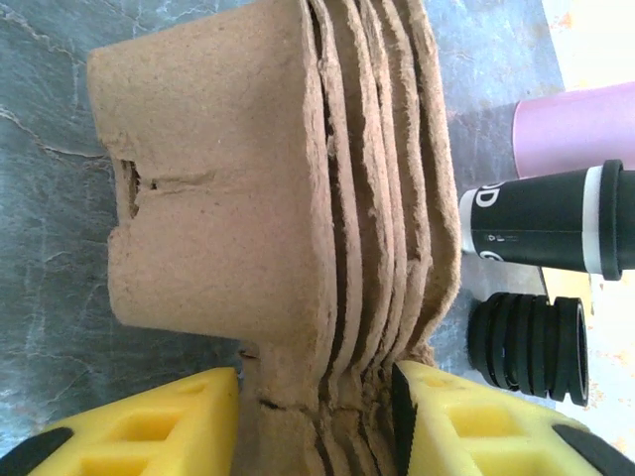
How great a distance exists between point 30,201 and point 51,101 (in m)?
0.031

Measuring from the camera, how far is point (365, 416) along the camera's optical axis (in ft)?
0.291

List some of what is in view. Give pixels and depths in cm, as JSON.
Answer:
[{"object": "smooth pink cup", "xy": [585, 124], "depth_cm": 40.8}]

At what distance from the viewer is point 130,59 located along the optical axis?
0.296 ft

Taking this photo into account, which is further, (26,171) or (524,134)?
(524,134)

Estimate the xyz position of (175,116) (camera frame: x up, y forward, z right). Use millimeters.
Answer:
(28, 88, -31)

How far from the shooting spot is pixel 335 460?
8.2cm

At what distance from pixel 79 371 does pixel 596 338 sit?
0.842m

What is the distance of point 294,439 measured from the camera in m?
0.084

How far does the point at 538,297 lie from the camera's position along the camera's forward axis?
1.125 feet

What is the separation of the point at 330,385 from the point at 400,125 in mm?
58

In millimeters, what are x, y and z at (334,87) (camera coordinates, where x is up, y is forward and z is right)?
(29, 74, 4)

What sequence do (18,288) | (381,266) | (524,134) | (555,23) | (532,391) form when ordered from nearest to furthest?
(381,266) < (18,288) < (532,391) < (524,134) < (555,23)

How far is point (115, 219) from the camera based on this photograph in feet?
0.429

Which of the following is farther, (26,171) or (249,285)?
(26,171)

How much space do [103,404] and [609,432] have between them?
31.78 inches

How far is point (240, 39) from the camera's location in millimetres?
80

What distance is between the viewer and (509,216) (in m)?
0.306
